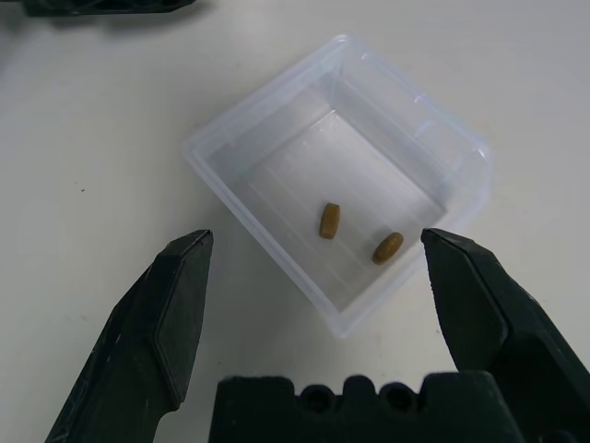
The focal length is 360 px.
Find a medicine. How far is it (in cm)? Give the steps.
Pixel: (390, 245)
Edge pixels: (373, 262), (400, 234)
Span in pixels = sqrt((400 - 373)^2 + (262 - 234)^2) = 39 px
Physical span ≈ 2.0 cm
Distance = focal length * physical span / span in pixels = 360 * 2.0 / 39 = 18.5 cm
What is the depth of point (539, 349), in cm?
7.2
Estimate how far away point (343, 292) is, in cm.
17.8
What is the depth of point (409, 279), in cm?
18.0
